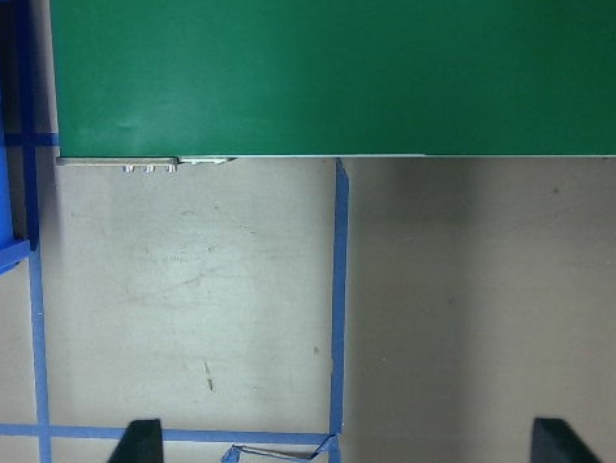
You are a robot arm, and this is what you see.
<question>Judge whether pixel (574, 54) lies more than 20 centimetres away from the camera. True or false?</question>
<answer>True.</answer>
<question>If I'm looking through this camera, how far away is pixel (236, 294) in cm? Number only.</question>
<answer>47.7</answer>
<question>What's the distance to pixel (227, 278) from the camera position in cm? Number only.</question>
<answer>47.4</answer>
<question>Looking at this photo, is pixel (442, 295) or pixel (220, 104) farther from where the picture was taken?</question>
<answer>pixel (442, 295)</answer>
